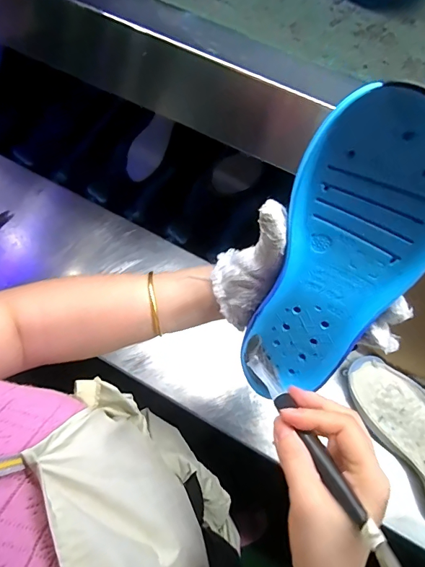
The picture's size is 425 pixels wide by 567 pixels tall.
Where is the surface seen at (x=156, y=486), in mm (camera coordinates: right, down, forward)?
(-40, 146, 294)

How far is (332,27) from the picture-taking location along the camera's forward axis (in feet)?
1.173

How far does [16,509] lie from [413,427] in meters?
0.576

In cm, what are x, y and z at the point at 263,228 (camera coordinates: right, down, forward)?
(3.3, -3.6, 26.7)

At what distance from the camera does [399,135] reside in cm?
21.2

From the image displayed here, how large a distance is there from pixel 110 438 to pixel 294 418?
12.8 cm

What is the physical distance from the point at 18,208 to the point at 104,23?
0.512m

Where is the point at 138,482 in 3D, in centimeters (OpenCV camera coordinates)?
(-5.0, 13.5, 27.6)

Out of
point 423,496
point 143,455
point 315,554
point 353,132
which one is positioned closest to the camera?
point 353,132

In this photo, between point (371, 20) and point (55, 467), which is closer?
point (55, 467)

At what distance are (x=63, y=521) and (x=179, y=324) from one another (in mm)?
184

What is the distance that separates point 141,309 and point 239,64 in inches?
8.63

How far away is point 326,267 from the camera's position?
0.282 meters

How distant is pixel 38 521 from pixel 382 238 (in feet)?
0.832

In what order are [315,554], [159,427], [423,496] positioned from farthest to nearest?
[423,496]
[159,427]
[315,554]

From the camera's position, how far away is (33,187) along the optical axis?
813 mm

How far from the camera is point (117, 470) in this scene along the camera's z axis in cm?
26.5

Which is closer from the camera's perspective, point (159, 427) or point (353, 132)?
point (353, 132)

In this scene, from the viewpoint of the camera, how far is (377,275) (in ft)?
0.880

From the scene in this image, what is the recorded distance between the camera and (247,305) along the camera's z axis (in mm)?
325

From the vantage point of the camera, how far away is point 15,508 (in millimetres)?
209

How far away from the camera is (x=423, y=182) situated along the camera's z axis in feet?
0.735

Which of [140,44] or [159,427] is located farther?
[159,427]
